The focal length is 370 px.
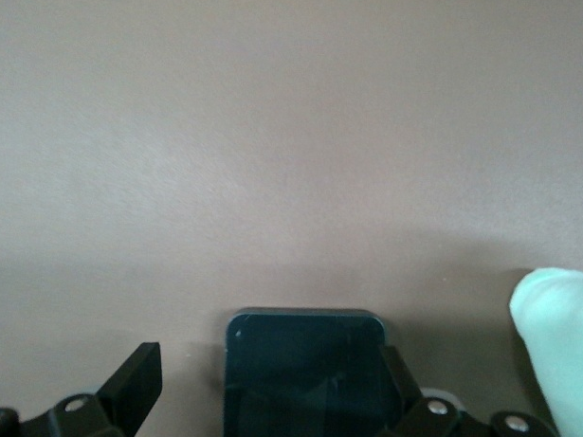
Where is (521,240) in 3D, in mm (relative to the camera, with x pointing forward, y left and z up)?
(180, -115, -11)

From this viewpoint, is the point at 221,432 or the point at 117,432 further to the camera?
the point at 221,432

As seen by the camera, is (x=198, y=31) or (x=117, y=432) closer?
(x=117, y=432)

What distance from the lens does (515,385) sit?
17.2 centimetres

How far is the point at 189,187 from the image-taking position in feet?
0.60

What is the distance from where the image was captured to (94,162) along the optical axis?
18.6cm

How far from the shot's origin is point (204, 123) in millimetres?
187

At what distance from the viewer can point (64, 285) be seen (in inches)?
7.07

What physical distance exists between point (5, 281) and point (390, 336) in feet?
0.62

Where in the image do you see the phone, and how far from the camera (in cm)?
(305, 371), 17.1 cm

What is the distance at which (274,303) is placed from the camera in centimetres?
17.8

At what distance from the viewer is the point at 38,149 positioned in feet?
0.61

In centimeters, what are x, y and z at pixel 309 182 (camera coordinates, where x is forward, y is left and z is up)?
(18.4, -0.9, 1.8)

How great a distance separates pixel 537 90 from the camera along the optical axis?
0.19m

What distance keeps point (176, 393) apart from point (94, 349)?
4.5cm

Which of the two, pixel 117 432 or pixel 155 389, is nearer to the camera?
pixel 117 432

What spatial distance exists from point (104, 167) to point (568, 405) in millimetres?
227

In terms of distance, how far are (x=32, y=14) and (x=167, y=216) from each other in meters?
0.13
